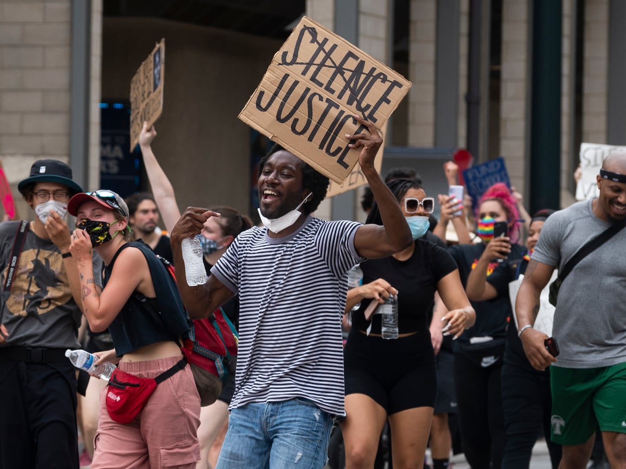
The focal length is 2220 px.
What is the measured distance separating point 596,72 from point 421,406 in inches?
1343

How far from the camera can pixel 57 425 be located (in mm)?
12166

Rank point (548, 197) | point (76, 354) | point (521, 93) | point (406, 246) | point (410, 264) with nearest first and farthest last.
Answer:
point (406, 246) < point (76, 354) < point (410, 264) < point (548, 197) < point (521, 93)

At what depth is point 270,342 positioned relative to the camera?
8.93 meters

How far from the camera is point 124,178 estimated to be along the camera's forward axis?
3692cm

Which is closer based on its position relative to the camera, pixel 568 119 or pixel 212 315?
pixel 212 315

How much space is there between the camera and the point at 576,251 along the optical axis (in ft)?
41.5

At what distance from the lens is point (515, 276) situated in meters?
15.3

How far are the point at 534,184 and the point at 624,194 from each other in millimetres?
21985

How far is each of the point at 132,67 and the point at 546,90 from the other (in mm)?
7747

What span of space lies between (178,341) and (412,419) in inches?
70.6

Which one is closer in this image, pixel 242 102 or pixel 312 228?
pixel 312 228

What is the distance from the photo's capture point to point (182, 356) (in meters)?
10.8

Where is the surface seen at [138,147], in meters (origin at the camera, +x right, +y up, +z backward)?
(-2.96, 1.49, -37.64)

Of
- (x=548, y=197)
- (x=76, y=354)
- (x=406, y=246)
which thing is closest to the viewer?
(x=406, y=246)

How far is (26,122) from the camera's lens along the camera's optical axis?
2566cm

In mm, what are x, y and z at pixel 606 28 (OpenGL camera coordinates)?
(5998, 4215, -45465)

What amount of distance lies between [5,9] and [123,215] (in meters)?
15.2

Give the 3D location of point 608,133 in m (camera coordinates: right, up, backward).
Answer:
(5.98, 2.03, -44.87)

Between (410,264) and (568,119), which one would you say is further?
(568,119)

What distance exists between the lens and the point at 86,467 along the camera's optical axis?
64.6 feet

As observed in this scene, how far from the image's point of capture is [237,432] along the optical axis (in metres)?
8.97

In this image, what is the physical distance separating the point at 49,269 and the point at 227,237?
9.62 ft
